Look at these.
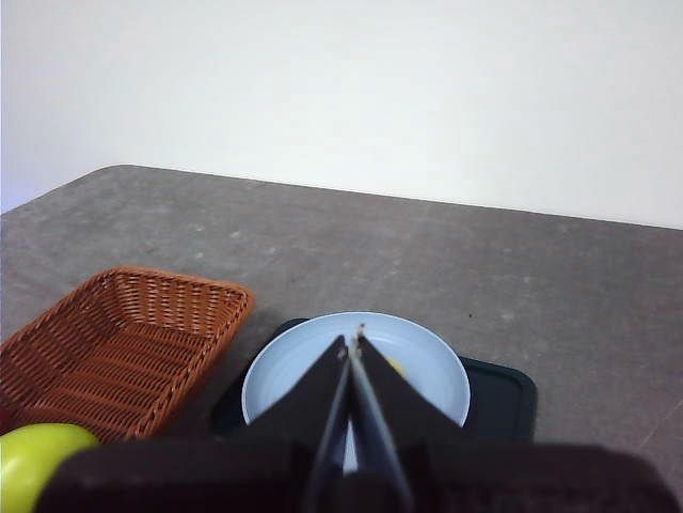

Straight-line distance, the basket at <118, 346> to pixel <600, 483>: 20.9 inches.
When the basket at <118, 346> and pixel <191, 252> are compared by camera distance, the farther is pixel <191, 252>.
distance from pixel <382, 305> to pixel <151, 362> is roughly 10.1 inches
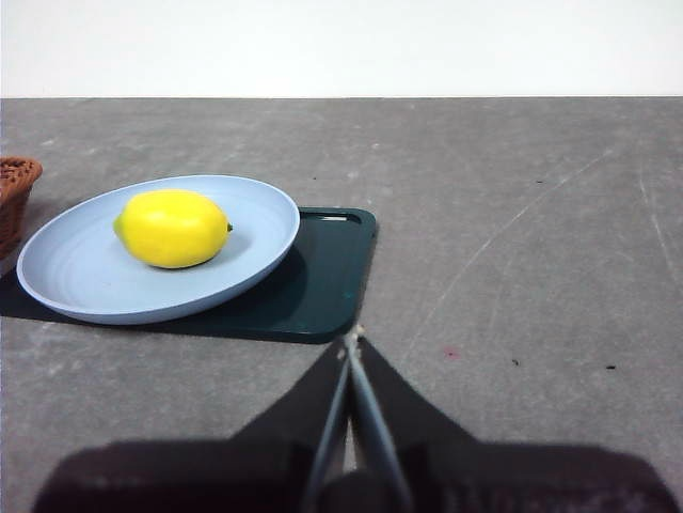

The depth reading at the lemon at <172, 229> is 13.1 inches.
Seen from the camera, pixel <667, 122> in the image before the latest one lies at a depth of 24.6 inches.
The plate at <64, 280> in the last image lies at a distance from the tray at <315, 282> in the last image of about 7.0 inches.
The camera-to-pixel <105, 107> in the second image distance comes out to 28.9 inches.
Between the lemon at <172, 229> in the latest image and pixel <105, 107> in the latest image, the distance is 20.4 inches.
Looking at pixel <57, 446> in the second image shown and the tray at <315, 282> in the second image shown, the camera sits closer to pixel <57, 446> in the second image shown.
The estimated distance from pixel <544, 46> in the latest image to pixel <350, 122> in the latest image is 11.3 inches.
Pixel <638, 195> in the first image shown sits 27.0 inches from the camera.
